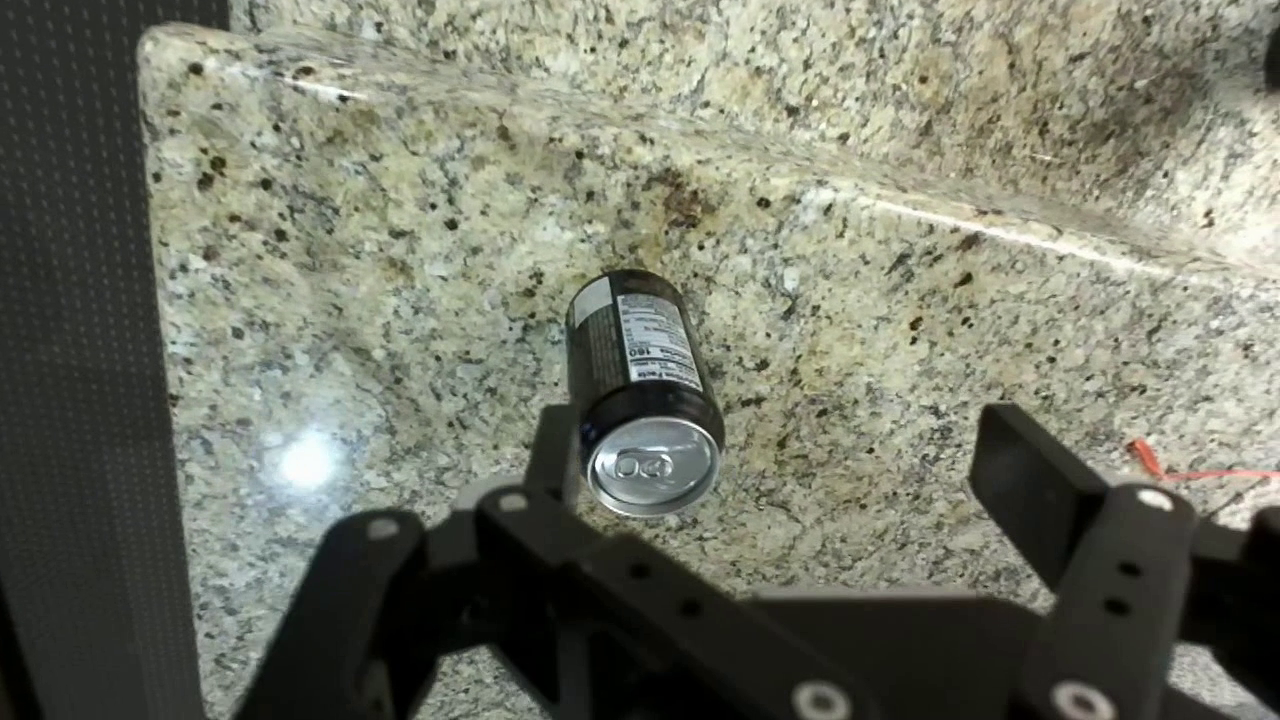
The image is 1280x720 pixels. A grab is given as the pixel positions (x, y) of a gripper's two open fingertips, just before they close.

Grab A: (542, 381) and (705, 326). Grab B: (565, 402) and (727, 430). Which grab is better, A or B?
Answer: B

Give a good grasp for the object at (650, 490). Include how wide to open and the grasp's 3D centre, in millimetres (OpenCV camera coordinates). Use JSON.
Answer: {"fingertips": [[563, 433], [738, 395]], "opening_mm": 80, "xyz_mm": [3, 24, 325]}

